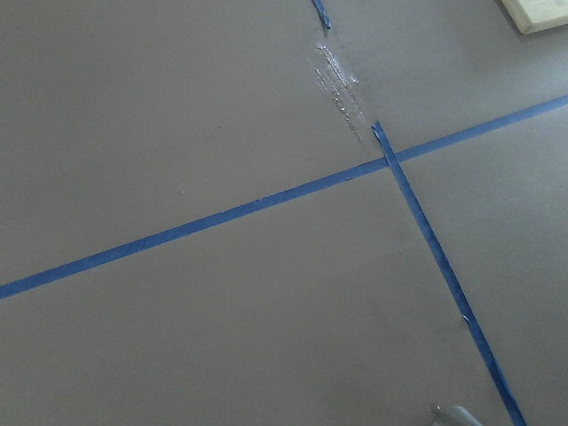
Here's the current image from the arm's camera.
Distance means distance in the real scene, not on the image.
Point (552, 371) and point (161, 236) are 35.7 cm apart.
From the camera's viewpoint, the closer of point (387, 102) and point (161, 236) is point (161, 236).
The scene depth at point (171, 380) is 31.6 cm.
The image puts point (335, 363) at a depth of 33.6 cm.
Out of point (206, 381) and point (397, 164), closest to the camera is point (206, 381).
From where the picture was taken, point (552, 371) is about 35.7 cm away.
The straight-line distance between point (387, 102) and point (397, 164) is 6.6 cm.
